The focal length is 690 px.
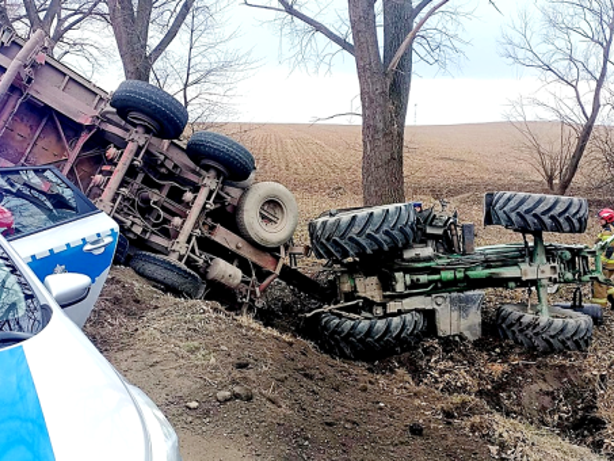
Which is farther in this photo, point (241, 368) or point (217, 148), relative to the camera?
point (217, 148)

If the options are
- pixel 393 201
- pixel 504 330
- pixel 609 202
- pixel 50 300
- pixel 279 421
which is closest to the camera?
pixel 50 300

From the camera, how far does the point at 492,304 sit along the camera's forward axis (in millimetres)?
8307

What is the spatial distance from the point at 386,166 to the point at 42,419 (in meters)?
8.68

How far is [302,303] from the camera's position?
8.59 metres

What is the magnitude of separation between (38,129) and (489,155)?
4059 centimetres

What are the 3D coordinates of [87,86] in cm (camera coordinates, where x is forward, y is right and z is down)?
(726, -231, -152)

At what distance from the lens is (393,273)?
6616 millimetres

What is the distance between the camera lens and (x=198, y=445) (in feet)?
12.0

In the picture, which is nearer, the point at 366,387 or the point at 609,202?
the point at 366,387

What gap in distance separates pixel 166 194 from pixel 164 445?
5350 millimetres

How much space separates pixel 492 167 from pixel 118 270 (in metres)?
32.2

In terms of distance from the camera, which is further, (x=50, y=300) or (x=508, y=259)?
(x=508, y=259)

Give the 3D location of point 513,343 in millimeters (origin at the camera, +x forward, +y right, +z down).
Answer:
(6594, 1978, 1087)

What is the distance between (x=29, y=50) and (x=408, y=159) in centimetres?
3167

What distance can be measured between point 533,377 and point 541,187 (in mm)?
20393

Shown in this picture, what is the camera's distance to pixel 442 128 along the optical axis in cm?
7735

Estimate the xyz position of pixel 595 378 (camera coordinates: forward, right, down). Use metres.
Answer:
(5.90, 2.48, 1.28)

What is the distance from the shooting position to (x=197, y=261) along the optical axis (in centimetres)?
708

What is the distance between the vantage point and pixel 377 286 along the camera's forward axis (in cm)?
667

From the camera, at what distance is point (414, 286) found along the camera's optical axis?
6670 millimetres

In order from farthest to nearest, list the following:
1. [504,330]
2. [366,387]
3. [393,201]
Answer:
[393,201], [504,330], [366,387]

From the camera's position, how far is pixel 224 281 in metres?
7.13
